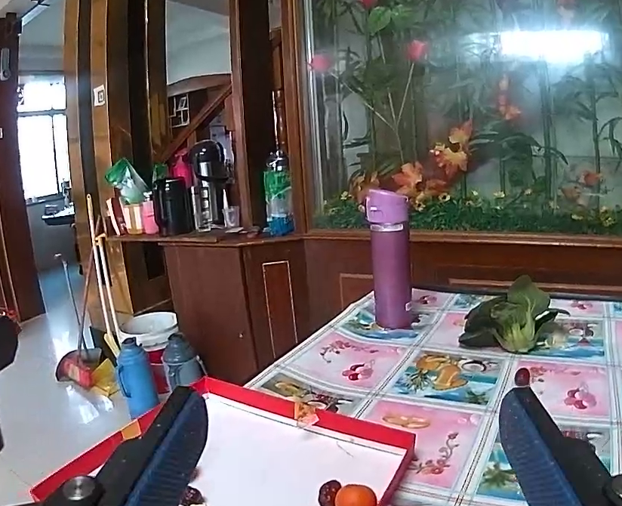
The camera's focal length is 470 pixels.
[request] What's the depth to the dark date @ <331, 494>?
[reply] About 35.1 cm.
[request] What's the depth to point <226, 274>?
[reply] About 175.9 cm.
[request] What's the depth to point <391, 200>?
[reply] About 69.9 cm.
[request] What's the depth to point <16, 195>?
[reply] About 318.1 cm.
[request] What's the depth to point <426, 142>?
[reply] About 154.0 cm.
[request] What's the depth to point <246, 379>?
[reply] About 184.7 cm.
